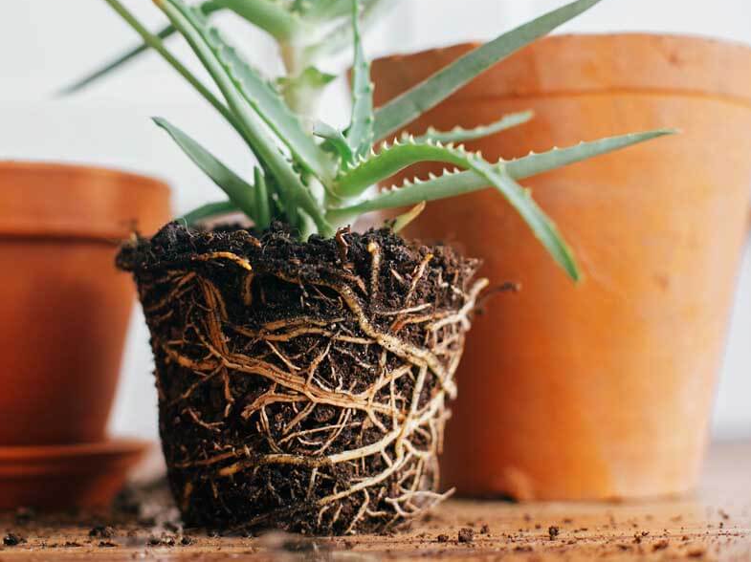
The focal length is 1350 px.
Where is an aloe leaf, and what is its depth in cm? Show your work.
Location: (479, 183)
Endpoints: (330, 215), (672, 129)
Apparent size = √((672 − 330)² + (215 − 129)²) = 353 px
True size ≈ 11.3 cm
Distance from the camera = focal length × true size ÷ apparent size = 1350 × 11.3 ÷ 353 = 43.2 cm
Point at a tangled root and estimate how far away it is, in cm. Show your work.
Location: (301, 373)
Endpoints: (118, 261), (442, 439)
Apparent size = √((442 − 118)² + (439 − 261)²) = 370 px
True size ≈ 11.7 cm
Distance from the camera = focal length × true size ÷ apparent size = 1350 × 11.7 ÷ 370 = 42.7 cm
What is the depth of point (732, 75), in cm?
50.7
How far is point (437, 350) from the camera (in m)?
0.440
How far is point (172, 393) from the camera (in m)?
0.445
